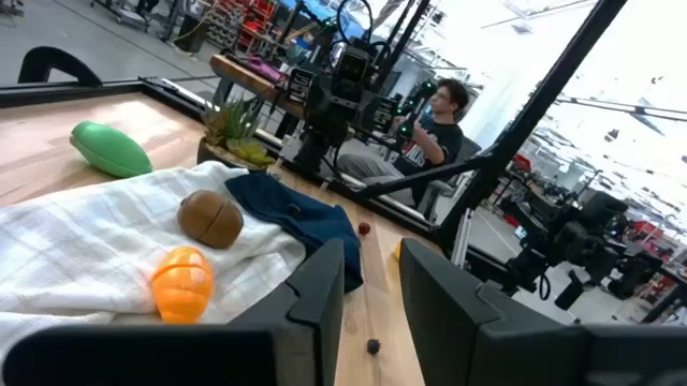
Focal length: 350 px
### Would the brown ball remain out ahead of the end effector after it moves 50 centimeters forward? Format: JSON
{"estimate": false}

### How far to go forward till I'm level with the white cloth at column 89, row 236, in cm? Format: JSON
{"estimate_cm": 14.8}

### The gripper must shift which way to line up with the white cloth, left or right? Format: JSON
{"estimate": "left"}

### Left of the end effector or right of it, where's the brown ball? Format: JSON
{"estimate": "left"}

